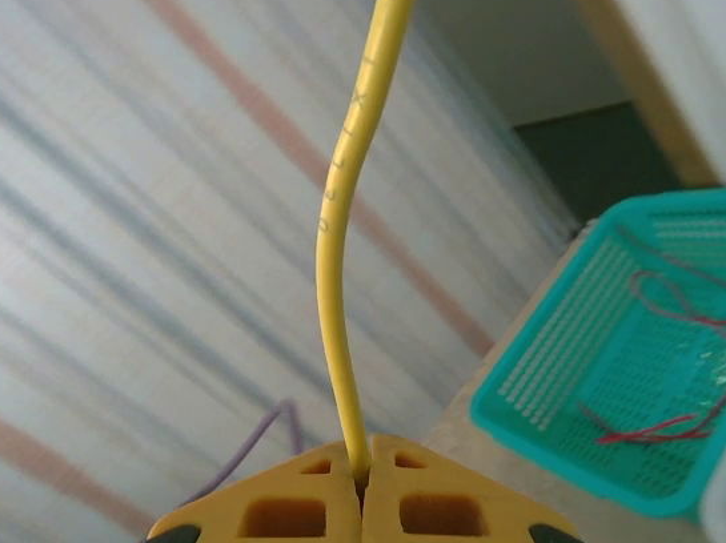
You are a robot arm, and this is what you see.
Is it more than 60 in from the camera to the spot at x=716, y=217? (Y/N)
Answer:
N
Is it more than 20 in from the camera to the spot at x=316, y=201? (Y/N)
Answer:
Y
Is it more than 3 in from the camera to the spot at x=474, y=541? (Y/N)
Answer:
N
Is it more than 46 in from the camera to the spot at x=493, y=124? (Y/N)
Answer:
N
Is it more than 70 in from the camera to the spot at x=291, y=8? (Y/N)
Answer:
N
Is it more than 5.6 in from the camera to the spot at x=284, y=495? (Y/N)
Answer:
N
